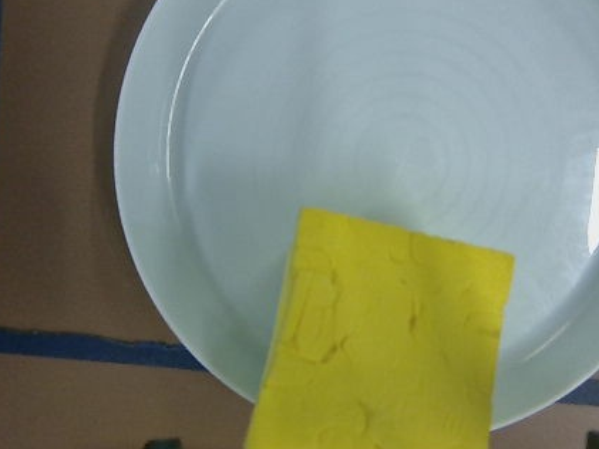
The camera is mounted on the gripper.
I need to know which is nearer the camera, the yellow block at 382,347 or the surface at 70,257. the yellow block at 382,347
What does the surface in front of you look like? Brown with a dark blue stripe
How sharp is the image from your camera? It is somewhat soft and grainy, without much fine detail.
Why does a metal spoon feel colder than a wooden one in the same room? Metal conducts heat away from your hand faster than wood does.
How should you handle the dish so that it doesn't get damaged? Grip the rim gently and keep it level
